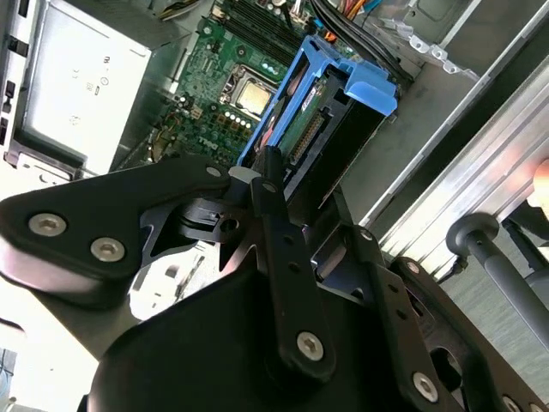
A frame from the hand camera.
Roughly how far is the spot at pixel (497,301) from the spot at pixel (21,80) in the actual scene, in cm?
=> I get 220.0 cm.
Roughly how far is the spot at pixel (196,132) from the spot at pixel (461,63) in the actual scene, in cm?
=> I get 30.3 cm.
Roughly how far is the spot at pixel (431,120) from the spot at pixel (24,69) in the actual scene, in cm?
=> I get 35.3 cm.
